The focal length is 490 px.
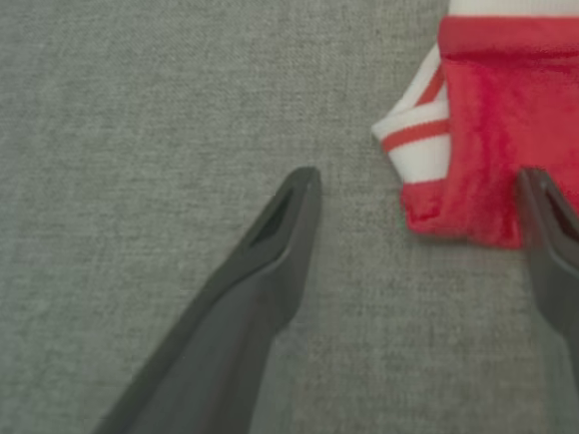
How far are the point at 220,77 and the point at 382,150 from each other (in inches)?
2.00

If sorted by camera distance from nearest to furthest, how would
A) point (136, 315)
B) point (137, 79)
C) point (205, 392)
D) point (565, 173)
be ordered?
point (205, 392) → point (565, 173) → point (136, 315) → point (137, 79)

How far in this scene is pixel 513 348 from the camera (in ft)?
0.290

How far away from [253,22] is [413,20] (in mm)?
46

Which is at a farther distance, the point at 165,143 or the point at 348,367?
the point at 165,143

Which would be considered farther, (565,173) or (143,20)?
(143,20)

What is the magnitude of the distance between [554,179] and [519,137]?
1.2 centimetres

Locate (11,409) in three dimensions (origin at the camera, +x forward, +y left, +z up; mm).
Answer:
(118, 56, -39)

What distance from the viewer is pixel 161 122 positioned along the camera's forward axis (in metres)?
0.133

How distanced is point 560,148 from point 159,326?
0.303ft

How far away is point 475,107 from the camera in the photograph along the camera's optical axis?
9.8cm

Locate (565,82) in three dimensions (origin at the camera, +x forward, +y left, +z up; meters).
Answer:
(0.095, -0.060, 0.029)

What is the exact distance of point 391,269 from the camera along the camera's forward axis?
10.1cm

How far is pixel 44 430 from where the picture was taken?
11.4 centimetres

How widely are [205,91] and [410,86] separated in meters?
0.054

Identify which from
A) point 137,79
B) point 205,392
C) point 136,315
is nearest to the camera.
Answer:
point 205,392

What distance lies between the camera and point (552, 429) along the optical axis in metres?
0.083

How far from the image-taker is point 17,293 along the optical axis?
0.127 metres

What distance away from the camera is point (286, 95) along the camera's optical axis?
12.4cm

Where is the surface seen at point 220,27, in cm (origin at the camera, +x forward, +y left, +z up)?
(14.1, 2.0, 5.4)

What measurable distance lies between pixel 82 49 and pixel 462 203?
0.122m

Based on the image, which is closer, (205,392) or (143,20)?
(205,392)

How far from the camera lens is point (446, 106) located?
10.2cm
